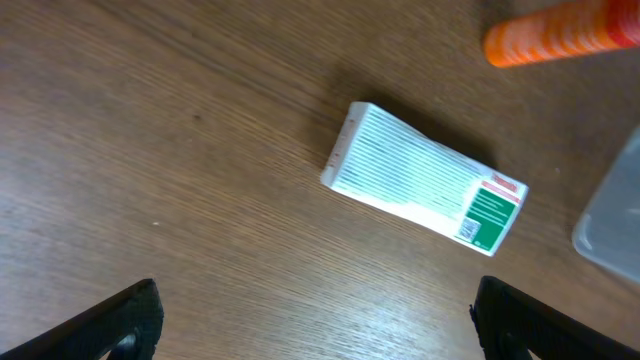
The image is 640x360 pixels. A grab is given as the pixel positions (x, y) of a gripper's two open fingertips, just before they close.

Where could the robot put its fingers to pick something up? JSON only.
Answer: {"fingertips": [[394, 228], [442, 130]]}

